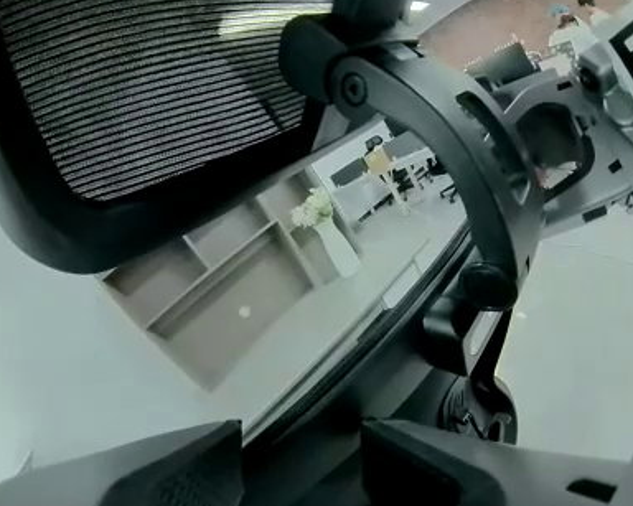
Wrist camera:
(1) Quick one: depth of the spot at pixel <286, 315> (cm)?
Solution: around 101cm
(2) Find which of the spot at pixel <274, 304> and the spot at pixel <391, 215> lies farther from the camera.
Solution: the spot at pixel <391, 215>
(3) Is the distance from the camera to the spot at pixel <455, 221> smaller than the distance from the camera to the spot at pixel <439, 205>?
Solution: yep
